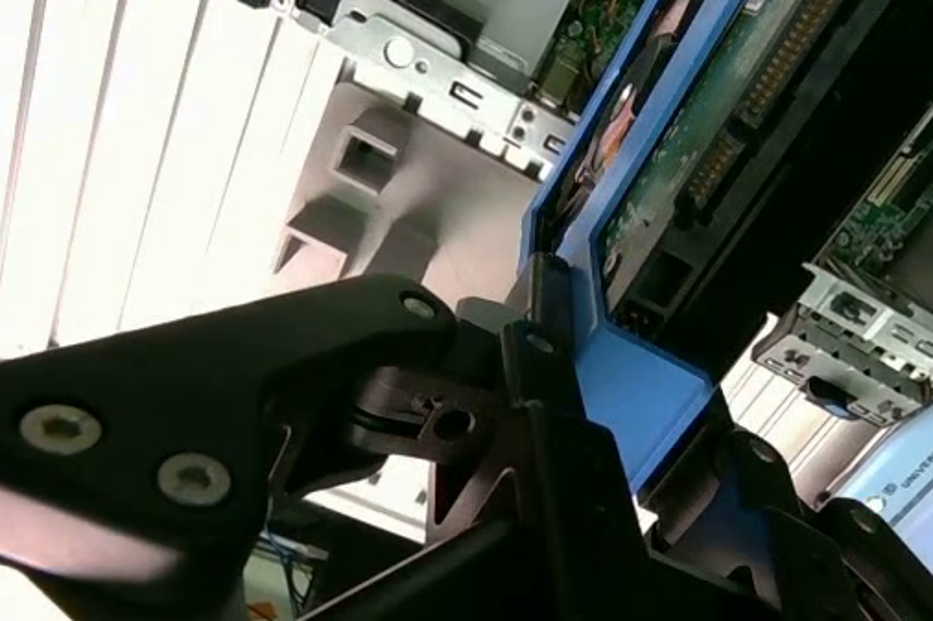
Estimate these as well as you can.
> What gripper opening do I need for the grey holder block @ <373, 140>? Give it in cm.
That'd be about 3.7 cm.
